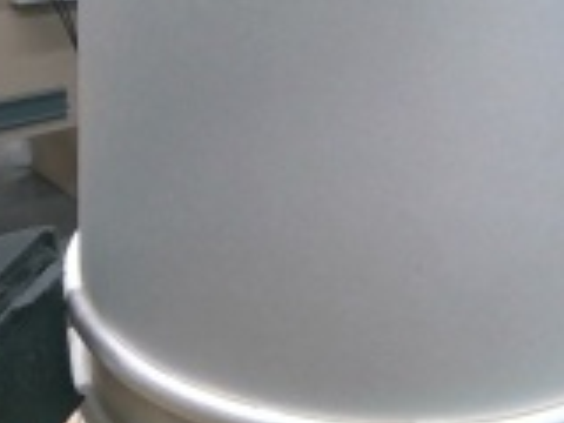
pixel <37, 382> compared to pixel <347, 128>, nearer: Pixel <347, 128>
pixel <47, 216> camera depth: 1917 millimeters
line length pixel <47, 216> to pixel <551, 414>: 1948 millimeters
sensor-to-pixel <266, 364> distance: 65 millimeters
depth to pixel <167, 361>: 70 millimeters
